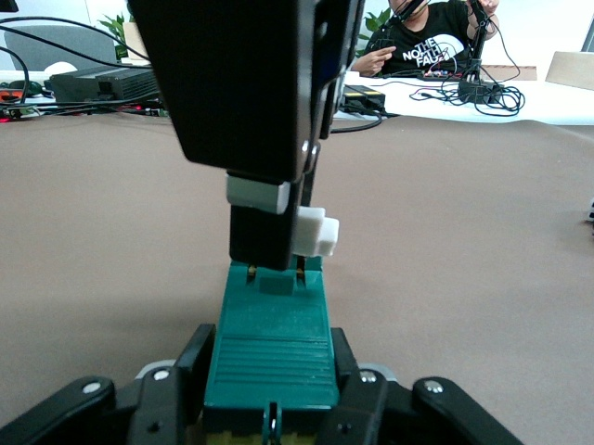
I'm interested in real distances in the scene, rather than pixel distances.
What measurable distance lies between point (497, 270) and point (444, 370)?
9.8cm

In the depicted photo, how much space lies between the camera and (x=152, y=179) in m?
0.344

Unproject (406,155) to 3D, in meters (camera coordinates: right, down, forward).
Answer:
(0.127, -0.085, 0.429)

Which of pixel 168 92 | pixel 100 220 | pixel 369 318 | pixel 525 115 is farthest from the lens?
pixel 525 115

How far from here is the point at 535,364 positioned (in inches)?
6.35

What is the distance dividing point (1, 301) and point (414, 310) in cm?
22.1

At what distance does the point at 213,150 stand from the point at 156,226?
187 millimetres

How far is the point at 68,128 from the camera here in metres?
0.500

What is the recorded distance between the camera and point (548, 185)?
1.160 feet

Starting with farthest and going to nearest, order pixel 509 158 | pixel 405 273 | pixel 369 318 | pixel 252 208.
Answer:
pixel 509 158 > pixel 405 273 > pixel 369 318 > pixel 252 208

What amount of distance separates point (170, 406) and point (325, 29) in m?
0.109

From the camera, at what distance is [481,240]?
0.842 ft

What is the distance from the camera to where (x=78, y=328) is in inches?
6.91

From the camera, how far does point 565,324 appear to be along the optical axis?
0.184 m

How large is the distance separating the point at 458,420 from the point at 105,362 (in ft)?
0.471

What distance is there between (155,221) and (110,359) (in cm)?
13.3

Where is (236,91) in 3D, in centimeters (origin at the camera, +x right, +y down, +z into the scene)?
(-1.5, -3.2, 8.5)

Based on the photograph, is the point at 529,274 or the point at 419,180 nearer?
the point at 529,274

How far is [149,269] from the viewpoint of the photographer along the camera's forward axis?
0.220m

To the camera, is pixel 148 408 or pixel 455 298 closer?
pixel 148 408

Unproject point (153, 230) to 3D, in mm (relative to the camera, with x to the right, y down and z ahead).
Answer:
(-106, 3, 261)

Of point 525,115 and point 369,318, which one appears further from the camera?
point 525,115

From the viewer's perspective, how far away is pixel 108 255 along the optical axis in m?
0.232
